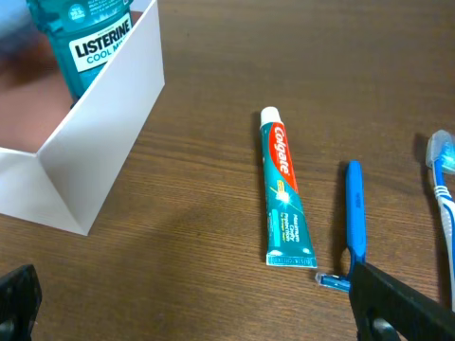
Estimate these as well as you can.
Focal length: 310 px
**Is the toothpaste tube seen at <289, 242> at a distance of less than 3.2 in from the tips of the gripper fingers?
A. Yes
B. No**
B

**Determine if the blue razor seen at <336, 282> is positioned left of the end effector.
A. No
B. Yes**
A

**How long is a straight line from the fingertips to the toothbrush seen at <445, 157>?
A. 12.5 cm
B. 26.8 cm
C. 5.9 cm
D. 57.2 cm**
B

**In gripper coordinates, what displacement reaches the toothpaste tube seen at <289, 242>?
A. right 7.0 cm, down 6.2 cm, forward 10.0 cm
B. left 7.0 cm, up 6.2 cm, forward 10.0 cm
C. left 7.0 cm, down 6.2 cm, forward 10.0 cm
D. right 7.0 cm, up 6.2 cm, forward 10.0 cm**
A

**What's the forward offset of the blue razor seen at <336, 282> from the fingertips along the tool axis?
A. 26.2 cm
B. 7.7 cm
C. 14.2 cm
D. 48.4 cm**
B

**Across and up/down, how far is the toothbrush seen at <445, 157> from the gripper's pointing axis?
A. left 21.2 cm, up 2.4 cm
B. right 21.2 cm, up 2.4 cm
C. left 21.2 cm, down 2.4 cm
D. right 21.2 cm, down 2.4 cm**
D

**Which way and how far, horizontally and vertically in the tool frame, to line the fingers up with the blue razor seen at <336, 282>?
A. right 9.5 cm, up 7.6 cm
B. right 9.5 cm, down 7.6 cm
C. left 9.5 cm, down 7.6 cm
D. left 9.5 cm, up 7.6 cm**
B

